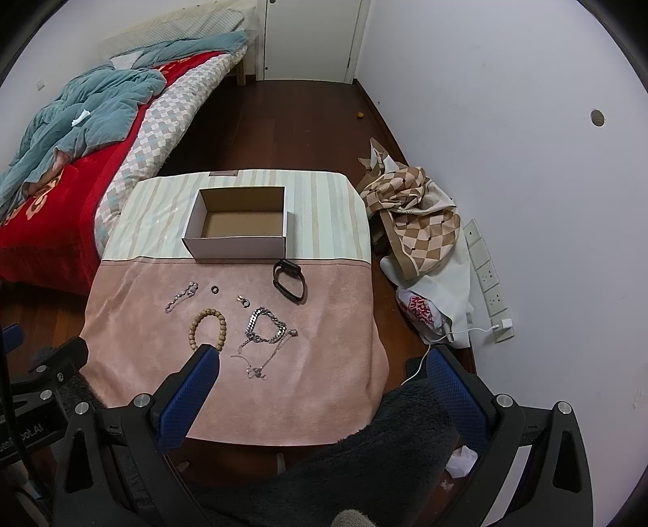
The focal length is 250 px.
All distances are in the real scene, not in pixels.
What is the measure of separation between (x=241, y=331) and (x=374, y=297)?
648 mm

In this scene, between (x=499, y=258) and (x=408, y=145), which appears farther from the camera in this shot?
(x=408, y=145)

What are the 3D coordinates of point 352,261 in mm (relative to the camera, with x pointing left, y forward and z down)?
(-56, 469, -27)

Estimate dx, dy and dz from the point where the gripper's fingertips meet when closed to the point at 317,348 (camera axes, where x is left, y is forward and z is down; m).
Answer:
(0.010, 0.259, 0.079)

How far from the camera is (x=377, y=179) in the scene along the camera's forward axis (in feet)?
2.938

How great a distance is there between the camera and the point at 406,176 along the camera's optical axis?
809 millimetres

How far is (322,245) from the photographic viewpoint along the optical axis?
477mm

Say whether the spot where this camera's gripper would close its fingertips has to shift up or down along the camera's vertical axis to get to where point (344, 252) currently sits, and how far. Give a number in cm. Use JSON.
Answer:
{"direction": "up", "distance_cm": 8.1}

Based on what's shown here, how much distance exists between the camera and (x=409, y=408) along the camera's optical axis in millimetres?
320

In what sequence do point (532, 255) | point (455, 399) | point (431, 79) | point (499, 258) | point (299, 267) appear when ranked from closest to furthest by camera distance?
point (455, 399)
point (299, 267)
point (532, 255)
point (499, 258)
point (431, 79)

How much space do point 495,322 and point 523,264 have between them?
214mm

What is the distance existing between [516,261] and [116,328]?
101.3 cm

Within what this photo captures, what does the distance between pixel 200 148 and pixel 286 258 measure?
1.241 m

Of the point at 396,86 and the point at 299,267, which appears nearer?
the point at 299,267

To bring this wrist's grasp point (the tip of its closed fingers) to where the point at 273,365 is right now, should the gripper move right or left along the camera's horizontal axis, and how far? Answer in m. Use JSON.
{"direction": "left", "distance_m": 0.077}

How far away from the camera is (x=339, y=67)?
1.740 meters

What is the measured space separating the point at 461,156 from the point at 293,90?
1.650 metres

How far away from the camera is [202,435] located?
0.965 feet

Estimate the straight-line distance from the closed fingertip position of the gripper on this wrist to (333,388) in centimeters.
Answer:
27.0

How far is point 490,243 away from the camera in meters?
0.701

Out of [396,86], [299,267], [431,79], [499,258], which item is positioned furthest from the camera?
[396,86]

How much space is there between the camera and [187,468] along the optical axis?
0.563 metres

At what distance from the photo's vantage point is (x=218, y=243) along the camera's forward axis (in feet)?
1.282

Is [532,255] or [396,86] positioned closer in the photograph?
[532,255]

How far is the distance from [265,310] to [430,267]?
0.587 meters

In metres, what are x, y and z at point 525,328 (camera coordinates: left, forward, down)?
(-0.597, 0.546, 0.156)

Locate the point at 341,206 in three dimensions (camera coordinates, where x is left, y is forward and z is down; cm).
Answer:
(-4.0, 52.4, -14.8)
